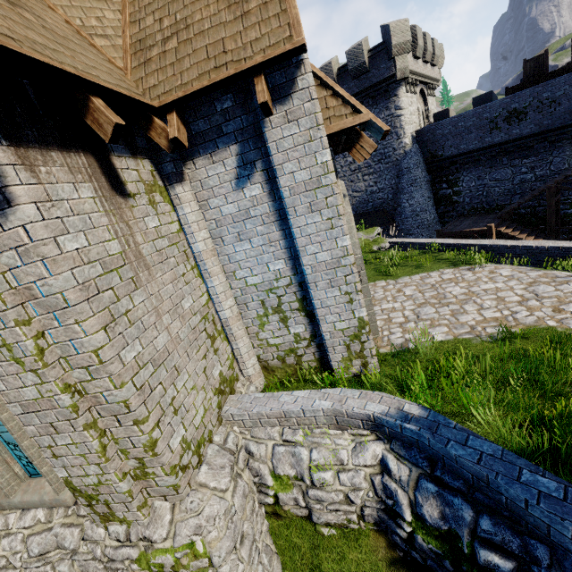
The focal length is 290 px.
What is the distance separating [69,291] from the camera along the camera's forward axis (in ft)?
10.3

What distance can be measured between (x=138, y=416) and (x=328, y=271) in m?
3.79

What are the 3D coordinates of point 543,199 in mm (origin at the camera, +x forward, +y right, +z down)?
(18969, 17102, -5720)

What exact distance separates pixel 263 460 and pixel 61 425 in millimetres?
3063

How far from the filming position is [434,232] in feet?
75.7

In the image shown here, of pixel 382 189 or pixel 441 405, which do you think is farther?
pixel 382 189

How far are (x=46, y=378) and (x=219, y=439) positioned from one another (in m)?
2.86

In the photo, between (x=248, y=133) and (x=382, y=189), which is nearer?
(x=248, y=133)

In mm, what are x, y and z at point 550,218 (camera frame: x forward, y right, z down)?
(16562, 15294, -3908)

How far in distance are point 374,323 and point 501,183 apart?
20.1m

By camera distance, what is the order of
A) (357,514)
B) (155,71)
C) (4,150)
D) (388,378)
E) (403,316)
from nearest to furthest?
1. (4,150)
2. (357,514)
3. (155,71)
4. (388,378)
5. (403,316)

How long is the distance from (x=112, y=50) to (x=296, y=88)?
3.41 m

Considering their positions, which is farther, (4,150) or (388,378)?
(388,378)

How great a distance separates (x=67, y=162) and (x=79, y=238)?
0.95 m

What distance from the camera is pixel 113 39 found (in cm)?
511

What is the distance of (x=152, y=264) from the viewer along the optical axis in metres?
4.51

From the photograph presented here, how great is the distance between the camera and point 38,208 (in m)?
2.99

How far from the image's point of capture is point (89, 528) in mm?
4355

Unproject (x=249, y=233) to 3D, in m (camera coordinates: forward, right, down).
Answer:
(5.66, -0.72, -1.03)

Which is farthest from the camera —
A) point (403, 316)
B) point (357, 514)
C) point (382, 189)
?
point (382, 189)

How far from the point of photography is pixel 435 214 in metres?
23.0

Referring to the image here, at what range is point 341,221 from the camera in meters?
5.12

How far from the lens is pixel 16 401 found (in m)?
3.53
